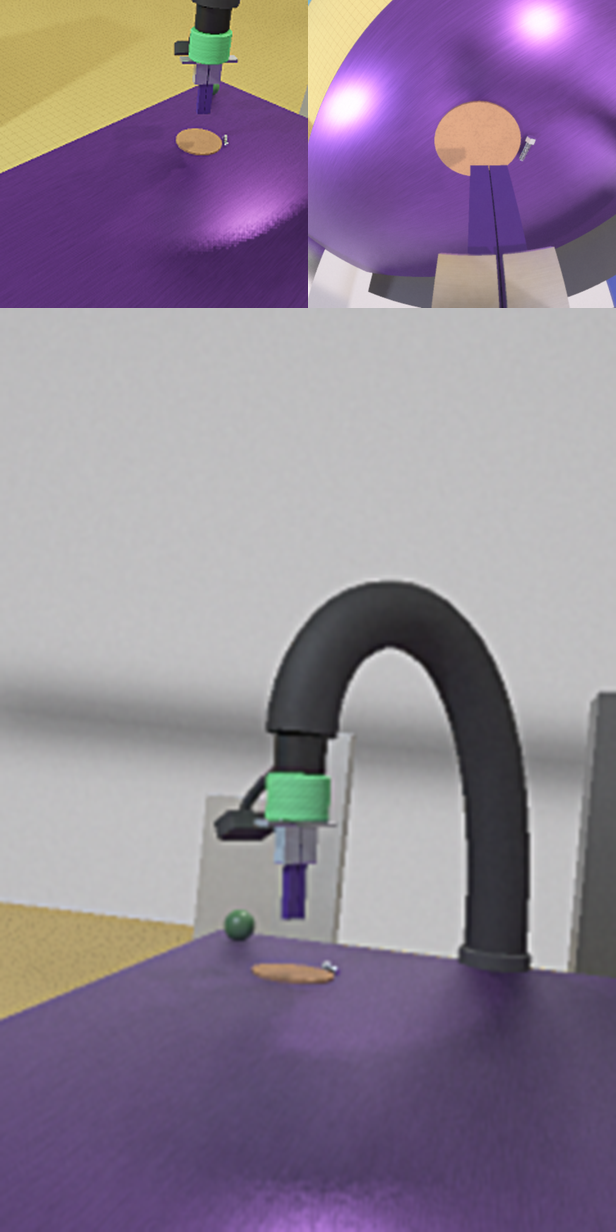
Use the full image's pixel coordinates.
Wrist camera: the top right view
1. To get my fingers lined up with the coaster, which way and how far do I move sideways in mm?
Left 6 millimetres
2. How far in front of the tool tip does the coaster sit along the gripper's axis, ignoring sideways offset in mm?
53 millimetres
